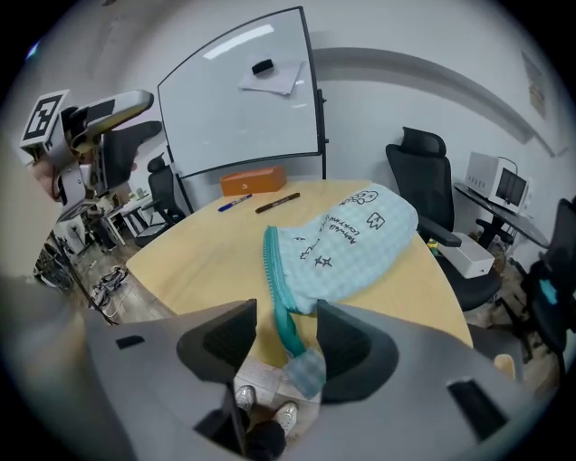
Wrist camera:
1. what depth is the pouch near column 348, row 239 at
127 millimetres
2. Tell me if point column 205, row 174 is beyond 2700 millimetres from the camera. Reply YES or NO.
NO
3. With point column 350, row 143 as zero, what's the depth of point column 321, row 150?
-152 millimetres
